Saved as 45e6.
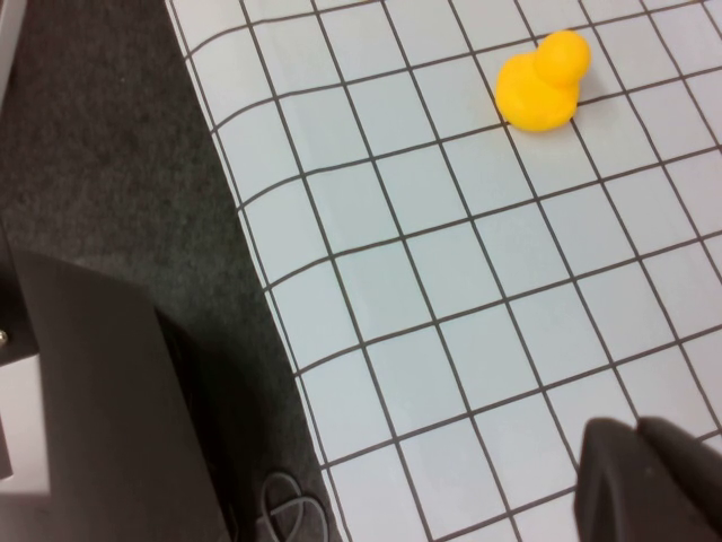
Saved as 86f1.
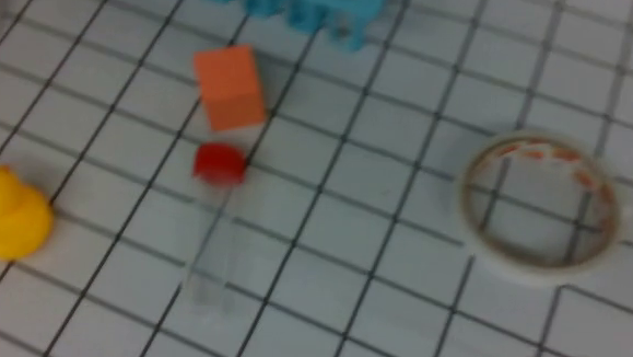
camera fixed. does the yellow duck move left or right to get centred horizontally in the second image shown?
right
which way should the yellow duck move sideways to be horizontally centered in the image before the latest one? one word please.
left
